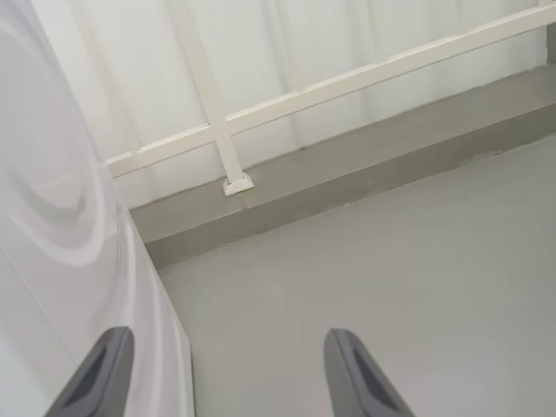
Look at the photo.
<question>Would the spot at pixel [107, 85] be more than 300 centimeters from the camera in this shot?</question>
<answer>No</answer>
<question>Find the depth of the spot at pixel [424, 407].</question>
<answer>61.2 centimeters</answer>
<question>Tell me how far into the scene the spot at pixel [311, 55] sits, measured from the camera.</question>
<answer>125.5 centimeters</answer>
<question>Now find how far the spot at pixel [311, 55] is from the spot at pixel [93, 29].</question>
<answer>50.6 centimeters</answer>
